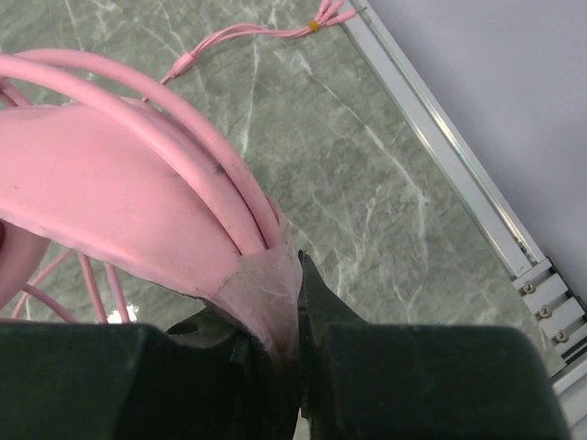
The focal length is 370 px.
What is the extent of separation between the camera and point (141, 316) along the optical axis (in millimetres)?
343

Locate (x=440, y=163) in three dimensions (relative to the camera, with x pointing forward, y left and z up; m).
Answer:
(0.382, -0.156, 0.059)

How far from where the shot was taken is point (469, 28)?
341 millimetres

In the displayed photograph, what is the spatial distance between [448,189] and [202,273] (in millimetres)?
350

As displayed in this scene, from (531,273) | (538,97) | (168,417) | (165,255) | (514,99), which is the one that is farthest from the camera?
(531,273)

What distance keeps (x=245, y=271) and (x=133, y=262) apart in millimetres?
24

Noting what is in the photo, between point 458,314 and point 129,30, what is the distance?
449 millimetres

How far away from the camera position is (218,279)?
0.081 meters

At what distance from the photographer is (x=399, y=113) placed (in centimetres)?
38.7

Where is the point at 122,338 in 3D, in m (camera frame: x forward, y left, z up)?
(0.034, 0.016, -0.011)

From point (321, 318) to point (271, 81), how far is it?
348 millimetres

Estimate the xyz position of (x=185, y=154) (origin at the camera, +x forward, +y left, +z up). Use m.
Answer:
(0.085, 0.025, 0.015)

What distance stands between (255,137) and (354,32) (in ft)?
0.545

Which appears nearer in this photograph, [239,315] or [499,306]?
[239,315]

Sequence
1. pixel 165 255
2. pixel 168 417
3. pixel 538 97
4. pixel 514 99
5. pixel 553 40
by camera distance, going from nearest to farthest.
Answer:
pixel 168 417, pixel 165 255, pixel 553 40, pixel 538 97, pixel 514 99

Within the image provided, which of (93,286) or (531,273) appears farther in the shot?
(531,273)

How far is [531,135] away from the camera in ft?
1.131

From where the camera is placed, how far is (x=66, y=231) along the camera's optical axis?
0.077 m

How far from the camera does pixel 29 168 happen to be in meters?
0.085

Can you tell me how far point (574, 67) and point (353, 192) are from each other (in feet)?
0.673

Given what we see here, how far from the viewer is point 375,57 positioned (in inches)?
15.68

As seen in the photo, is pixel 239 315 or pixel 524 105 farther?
pixel 524 105

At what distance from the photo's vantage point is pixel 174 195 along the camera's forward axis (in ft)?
0.280
